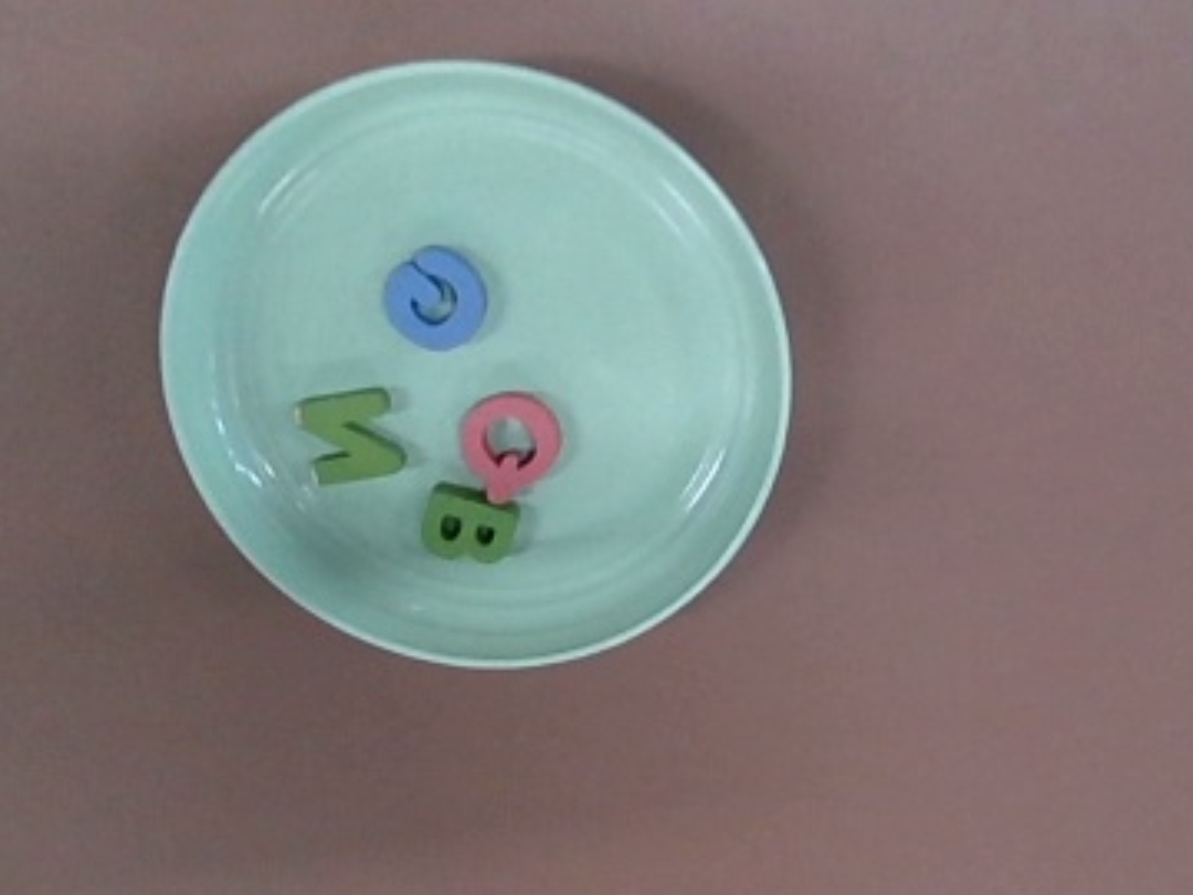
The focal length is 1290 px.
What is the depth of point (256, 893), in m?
0.506
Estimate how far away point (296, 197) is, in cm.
40.3
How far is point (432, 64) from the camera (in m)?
0.376
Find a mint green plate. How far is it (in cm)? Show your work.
Location: (634, 299)
Opposite edges: (164, 364), (787, 364)
Span in pixels = 787 - 164 = 623 px
Physical span ≈ 19.6 cm
Distance from the camera = focal length × physical span / span in pixels = 1290 × 19.6 / 623 = 40.6 cm
